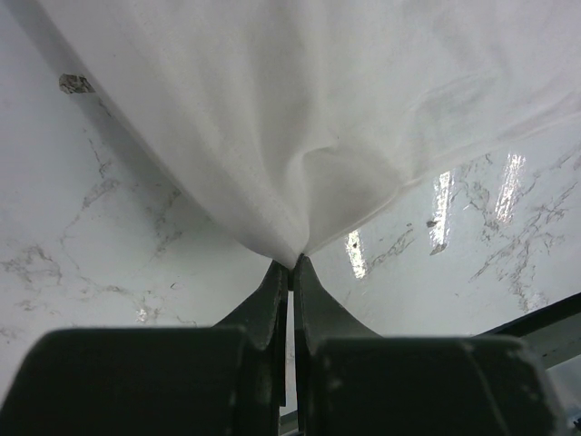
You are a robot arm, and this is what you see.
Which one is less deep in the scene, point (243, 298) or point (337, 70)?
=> Point (337, 70).
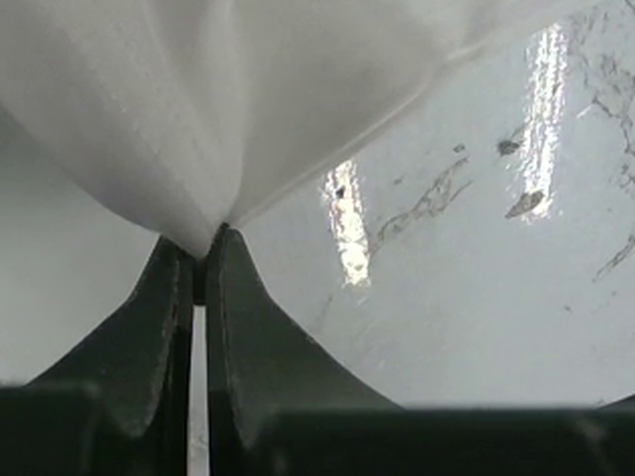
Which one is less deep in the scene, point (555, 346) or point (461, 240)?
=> Point (461, 240).
